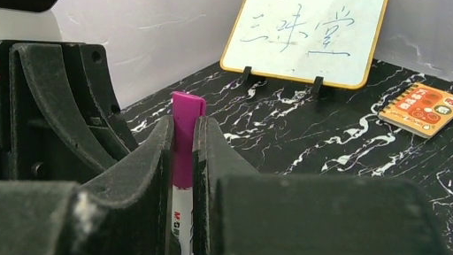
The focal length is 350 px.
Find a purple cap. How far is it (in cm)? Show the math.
Pixel: (189, 107)
Edges: (189, 94), (189, 188)
Size in the image = 188 - 94 = 94 px
Physical size ≈ 4.1 cm
Distance from the camera = focal length × physical size / size in the image = 350 × 4.1 / 94 = 15.3 cm
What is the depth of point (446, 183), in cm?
41.1
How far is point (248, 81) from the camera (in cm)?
72.3
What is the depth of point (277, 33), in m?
0.70
